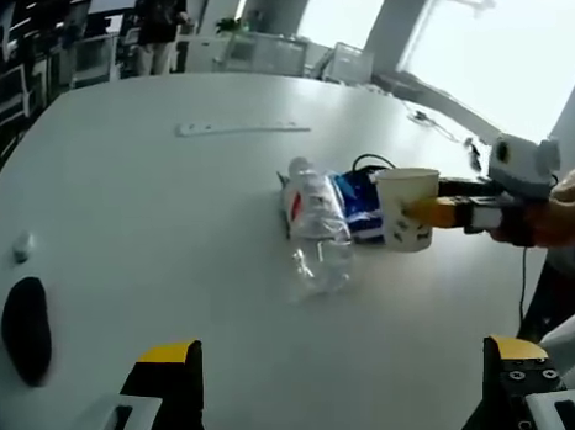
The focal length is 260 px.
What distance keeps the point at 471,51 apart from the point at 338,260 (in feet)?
8.727

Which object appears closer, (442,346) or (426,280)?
(442,346)

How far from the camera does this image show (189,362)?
87 millimetres

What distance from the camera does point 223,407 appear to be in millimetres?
150

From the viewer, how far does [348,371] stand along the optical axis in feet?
0.615

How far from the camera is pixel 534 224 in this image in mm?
185

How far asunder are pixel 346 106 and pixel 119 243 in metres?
0.821

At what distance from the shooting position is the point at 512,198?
0.634 ft

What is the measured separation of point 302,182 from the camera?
0.934 feet

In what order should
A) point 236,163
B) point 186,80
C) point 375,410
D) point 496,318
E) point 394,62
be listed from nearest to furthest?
point 375,410 < point 496,318 < point 236,163 < point 186,80 < point 394,62

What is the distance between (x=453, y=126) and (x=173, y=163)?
1610 mm

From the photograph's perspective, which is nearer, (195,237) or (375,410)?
(375,410)

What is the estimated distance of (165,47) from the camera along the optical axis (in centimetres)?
198.3

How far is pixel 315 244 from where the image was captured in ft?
0.801

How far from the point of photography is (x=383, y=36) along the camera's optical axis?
7.654 feet

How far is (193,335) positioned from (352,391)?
0.138 metres

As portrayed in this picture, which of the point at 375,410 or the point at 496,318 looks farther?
the point at 496,318

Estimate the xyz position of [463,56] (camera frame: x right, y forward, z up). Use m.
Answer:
(1.557, 1.727, 1.574)

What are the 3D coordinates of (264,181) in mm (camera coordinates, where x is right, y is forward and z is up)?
(-33, 376, 48)

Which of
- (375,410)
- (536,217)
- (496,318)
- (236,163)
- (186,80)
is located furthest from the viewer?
(186,80)

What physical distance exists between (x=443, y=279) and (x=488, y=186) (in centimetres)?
13.5

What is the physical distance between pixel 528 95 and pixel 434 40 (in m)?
1.115

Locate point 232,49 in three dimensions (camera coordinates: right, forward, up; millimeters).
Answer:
(-550, 1959, 1452)
